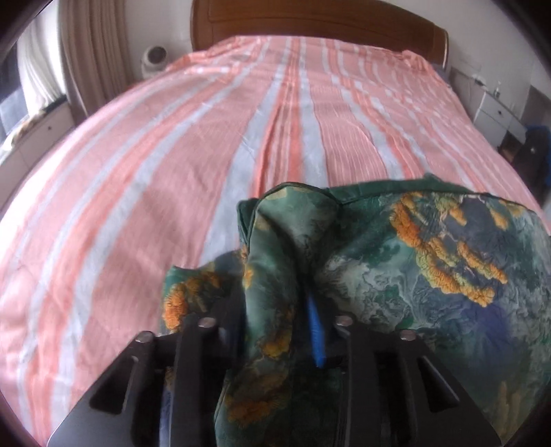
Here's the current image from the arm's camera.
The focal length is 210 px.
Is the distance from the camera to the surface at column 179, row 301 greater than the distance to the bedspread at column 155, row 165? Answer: No
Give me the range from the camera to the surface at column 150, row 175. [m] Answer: About 0.190 metres.
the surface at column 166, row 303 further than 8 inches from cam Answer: No
